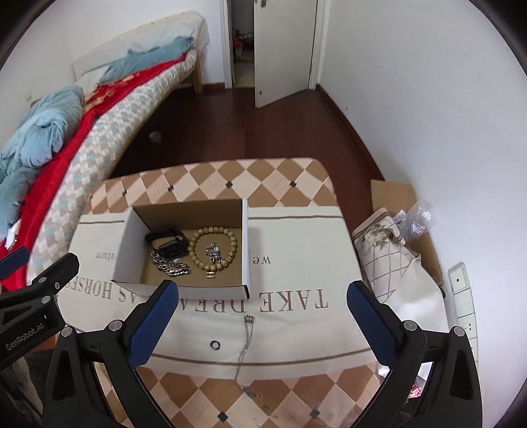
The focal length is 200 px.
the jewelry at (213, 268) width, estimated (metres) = 0.075
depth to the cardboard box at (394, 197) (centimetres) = 65.5
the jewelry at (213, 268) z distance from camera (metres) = 0.281
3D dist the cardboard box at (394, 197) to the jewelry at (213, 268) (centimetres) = 70.7
